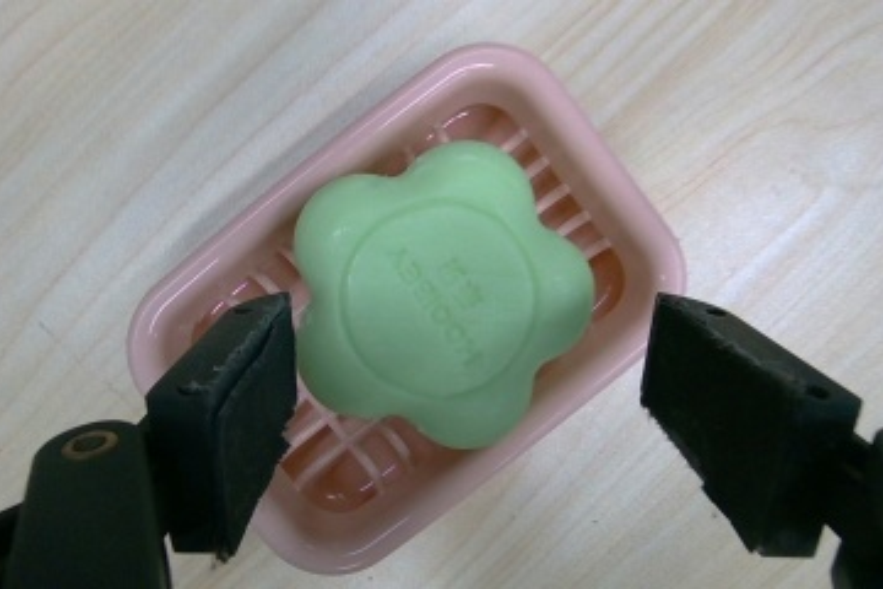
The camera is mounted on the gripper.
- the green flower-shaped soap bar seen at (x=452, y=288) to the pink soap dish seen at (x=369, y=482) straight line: 6.7cm
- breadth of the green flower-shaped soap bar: 5.7cm
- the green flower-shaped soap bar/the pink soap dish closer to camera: the green flower-shaped soap bar
